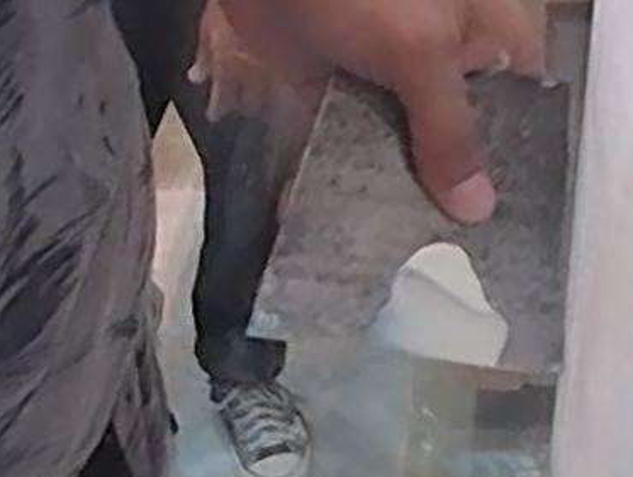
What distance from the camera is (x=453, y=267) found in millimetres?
395

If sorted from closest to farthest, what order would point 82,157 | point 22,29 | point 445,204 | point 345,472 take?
point 22,29
point 82,157
point 445,204
point 345,472

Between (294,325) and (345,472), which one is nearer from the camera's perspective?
(294,325)

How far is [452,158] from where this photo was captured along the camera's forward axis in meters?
0.37

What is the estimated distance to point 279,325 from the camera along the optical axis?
1.269 feet

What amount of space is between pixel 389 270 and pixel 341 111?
0.06m

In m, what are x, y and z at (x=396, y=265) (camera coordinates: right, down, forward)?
(0.027, 0.009, 0.392)

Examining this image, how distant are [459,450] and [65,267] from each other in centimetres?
128.4

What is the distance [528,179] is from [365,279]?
0.07 m

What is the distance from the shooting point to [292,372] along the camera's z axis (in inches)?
68.51

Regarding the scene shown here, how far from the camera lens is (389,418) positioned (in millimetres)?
1617

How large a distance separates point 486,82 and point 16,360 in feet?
0.59

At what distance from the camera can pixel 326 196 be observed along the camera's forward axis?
0.39 metres

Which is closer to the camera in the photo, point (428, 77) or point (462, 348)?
point (428, 77)

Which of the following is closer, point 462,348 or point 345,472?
point 462,348

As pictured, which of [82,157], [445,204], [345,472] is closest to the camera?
[82,157]

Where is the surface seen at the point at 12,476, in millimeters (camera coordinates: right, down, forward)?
(-101, 79, 369)

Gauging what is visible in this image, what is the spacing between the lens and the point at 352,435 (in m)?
1.60

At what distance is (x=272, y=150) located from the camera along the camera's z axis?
129.0 cm

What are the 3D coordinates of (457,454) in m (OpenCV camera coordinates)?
(0.194, 0.296, 1.554)

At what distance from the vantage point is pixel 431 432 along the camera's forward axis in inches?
62.44

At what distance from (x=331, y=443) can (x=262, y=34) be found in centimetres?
125.8
